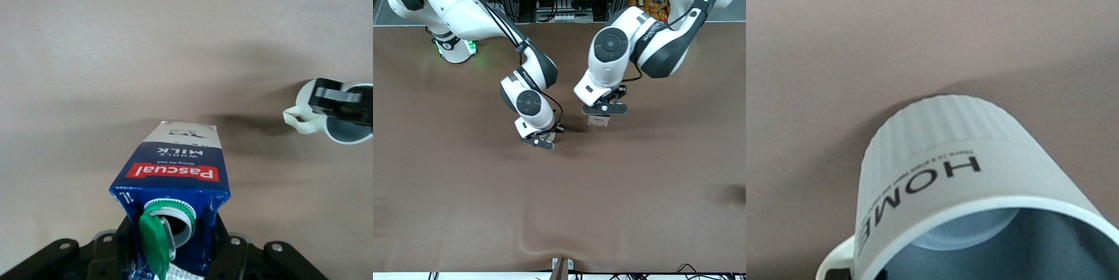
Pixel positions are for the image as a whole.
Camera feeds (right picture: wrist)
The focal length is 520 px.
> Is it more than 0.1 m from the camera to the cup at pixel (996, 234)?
yes
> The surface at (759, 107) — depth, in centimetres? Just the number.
23.7
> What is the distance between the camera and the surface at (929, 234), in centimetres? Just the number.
23.9
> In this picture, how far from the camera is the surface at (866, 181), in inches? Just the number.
7.5
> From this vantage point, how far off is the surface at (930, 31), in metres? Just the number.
0.231
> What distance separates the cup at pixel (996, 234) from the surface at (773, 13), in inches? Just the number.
5.5
